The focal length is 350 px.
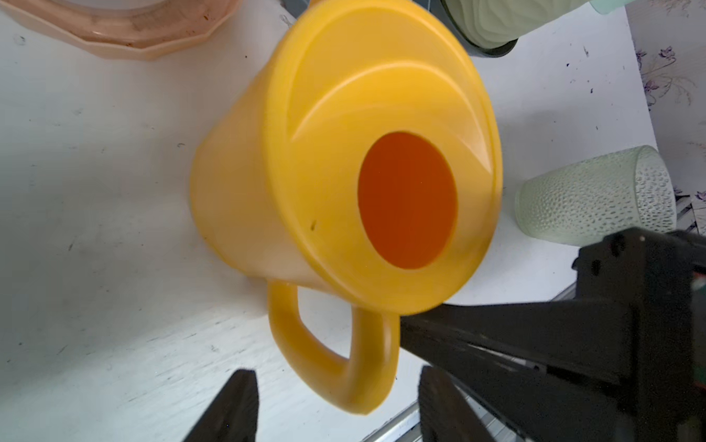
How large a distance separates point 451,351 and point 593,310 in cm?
4.6

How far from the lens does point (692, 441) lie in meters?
0.10

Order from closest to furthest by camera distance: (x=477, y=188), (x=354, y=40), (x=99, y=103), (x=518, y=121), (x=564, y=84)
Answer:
(x=354, y=40), (x=477, y=188), (x=99, y=103), (x=518, y=121), (x=564, y=84)

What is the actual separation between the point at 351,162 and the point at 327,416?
178 mm

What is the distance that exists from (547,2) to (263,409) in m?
0.31

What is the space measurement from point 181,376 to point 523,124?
0.35 meters

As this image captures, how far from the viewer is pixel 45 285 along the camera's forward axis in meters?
0.15

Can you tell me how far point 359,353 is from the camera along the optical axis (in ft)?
0.39

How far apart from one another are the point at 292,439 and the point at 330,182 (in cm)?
17.4

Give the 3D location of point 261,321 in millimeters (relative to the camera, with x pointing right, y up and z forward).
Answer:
(-52, -52, 203)

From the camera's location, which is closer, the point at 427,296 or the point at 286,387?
the point at 427,296

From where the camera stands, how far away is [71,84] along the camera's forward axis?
15.5cm

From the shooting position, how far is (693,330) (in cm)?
10.8

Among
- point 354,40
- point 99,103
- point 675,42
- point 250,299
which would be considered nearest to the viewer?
point 354,40

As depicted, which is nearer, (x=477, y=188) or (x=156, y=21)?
(x=477, y=188)

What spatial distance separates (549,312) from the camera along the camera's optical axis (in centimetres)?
11.6

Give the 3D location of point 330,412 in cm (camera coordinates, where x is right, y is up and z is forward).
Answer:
(-1.4, -10.7, 22.5)

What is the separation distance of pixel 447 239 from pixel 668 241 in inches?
2.62

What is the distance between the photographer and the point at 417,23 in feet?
0.36

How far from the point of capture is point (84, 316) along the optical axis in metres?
0.16

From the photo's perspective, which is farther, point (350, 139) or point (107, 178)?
point (107, 178)

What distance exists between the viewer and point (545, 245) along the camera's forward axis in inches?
14.40

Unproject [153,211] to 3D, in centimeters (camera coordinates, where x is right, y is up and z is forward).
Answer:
(-10.0, 0.5, 17.4)
